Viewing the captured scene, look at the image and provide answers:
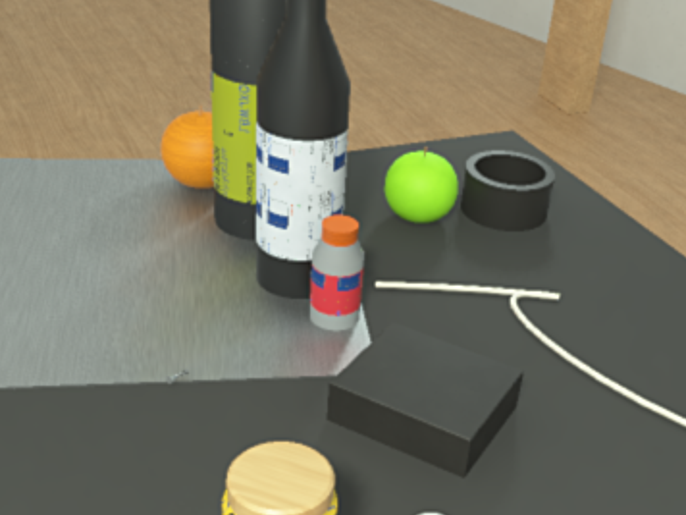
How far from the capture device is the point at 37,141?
2.840m

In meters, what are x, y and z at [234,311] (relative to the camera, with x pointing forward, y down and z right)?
(0.849, 0.047, -0.093)

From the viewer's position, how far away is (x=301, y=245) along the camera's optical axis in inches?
33.24

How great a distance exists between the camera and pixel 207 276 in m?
0.895

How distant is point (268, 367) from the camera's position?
78.3cm

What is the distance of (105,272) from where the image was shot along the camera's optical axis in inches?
35.09

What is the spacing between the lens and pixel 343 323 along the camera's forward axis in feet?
2.724

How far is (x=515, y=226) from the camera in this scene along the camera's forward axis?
3.301 feet

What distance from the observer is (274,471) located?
52.5 cm

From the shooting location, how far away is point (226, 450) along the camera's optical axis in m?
0.699
